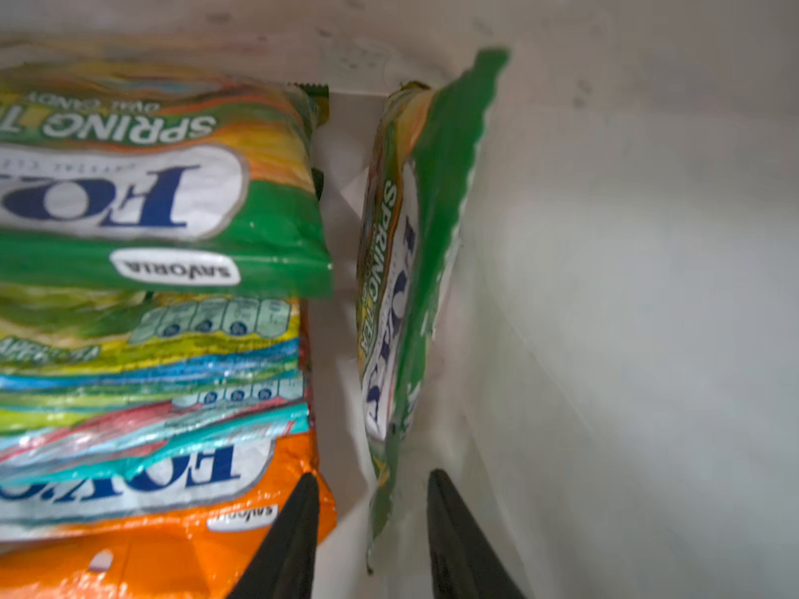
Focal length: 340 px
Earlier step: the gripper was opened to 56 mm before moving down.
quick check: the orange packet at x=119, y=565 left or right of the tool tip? left
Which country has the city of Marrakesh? Morocco
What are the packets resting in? They are in what looks like a pale, whitish bin or box with plain walls.
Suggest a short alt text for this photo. Gripper reaching towards colourful candy packets
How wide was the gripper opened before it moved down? It was opened to 56 mm.
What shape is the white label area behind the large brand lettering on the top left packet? It is a rounded oval shape.
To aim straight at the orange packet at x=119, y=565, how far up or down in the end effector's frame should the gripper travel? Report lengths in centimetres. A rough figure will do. 3 down
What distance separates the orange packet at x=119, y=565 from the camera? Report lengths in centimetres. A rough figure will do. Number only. 10
